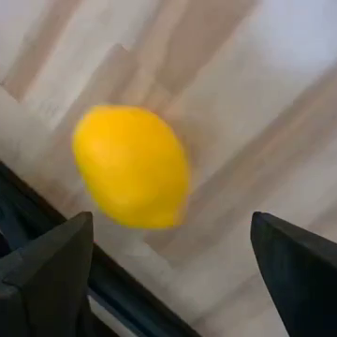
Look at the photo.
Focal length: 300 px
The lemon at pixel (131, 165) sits 4.1 cm from the gripper's fingertips.
